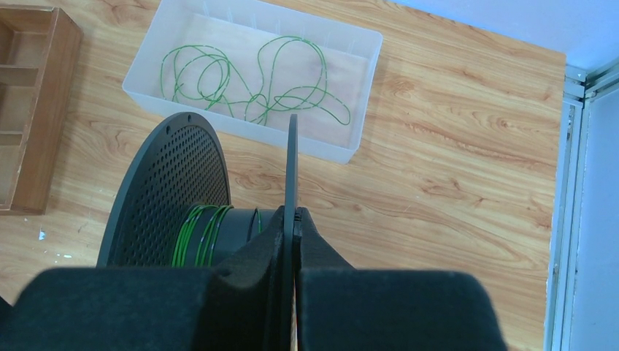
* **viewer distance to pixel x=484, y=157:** 43.9 cm
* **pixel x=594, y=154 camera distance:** 48.0 cm
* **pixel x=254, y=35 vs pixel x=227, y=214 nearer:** Pixel x=227, y=214
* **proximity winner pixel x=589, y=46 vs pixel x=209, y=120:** Pixel x=209, y=120
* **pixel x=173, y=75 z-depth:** 43.2 cm
